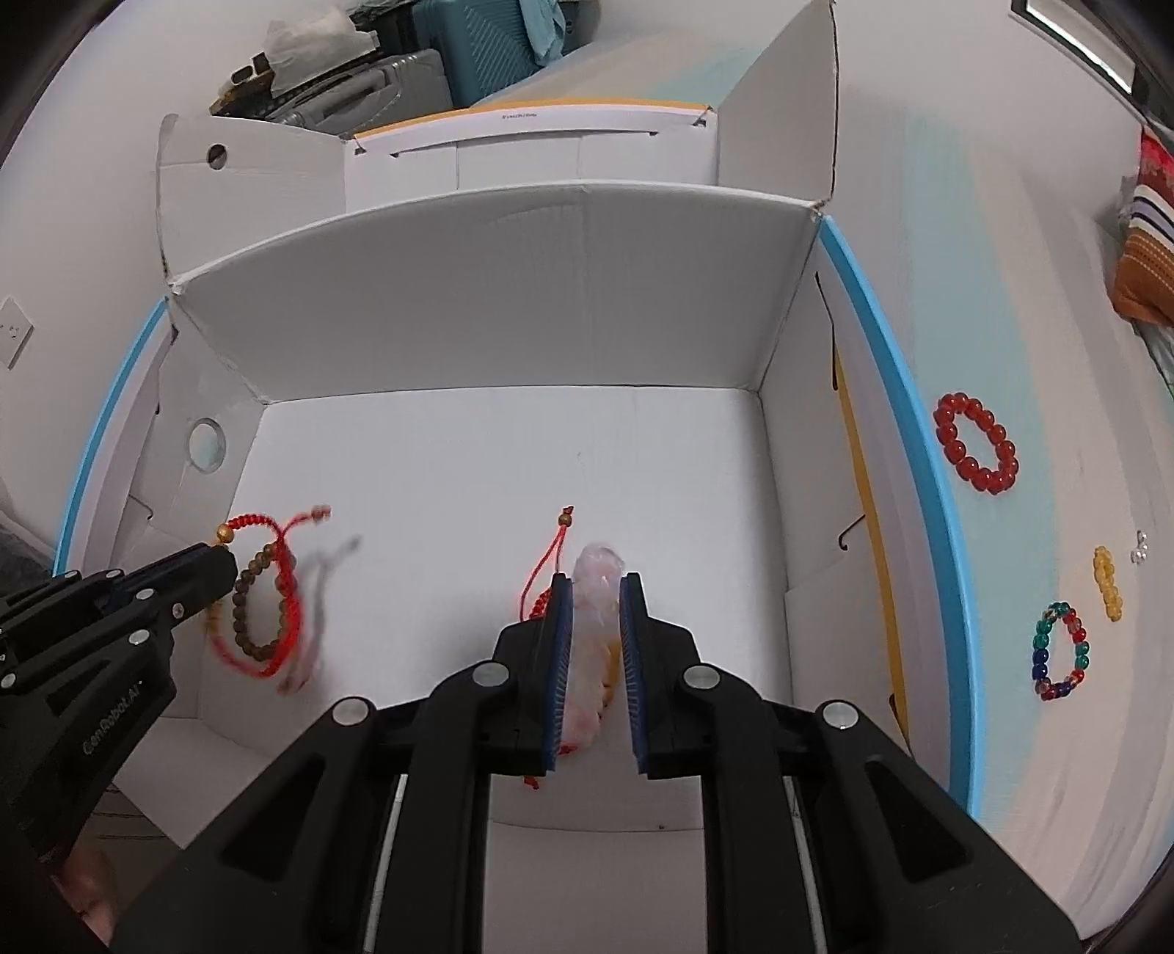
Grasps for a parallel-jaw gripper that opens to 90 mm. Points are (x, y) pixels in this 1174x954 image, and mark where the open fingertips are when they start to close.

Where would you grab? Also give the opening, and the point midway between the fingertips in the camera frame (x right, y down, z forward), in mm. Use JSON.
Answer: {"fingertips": [[242, 555], [318, 631]], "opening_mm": 80, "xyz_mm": [-178, 61, 197]}

